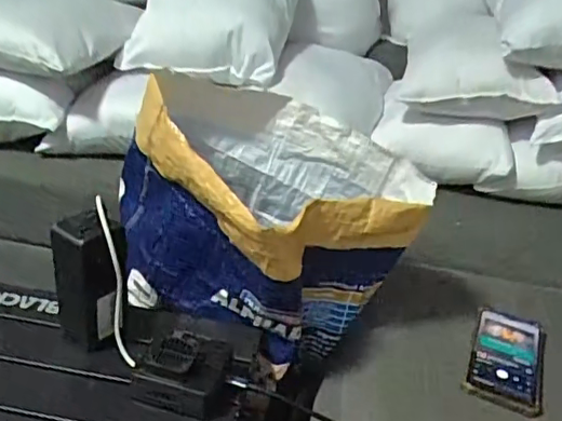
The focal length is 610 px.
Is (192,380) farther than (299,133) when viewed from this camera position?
No

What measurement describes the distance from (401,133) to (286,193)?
1.379 feet

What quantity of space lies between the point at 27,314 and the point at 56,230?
14.0 centimetres

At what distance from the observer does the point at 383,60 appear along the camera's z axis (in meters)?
1.382

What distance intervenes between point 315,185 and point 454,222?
414 mm

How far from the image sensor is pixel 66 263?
59.2 centimetres

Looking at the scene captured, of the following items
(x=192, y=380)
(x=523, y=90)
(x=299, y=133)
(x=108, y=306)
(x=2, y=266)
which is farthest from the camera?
(x=2, y=266)

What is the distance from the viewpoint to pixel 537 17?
0.993 meters

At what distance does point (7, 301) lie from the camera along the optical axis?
67.2 cm

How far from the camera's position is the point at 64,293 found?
0.609 metres

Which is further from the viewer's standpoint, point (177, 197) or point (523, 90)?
point (523, 90)

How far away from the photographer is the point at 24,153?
1.090 metres

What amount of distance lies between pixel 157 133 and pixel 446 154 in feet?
2.323

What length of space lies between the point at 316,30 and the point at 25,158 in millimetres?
667

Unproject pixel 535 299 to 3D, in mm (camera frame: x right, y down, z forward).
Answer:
(372, 130, 902)

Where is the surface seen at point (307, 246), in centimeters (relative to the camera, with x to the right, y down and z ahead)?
(2.8, 3.9, 65.4)

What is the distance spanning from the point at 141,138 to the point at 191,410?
0.963 feet

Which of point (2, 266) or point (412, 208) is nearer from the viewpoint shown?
point (412, 208)

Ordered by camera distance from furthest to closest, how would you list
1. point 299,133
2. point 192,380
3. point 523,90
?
point 523,90 → point 299,133 → point 192,380

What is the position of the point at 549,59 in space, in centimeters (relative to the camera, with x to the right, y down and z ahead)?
(44.9, -25.2, 103.4)

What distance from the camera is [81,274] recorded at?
595mm

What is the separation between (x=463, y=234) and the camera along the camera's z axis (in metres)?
1.116

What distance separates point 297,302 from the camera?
0.691 meters
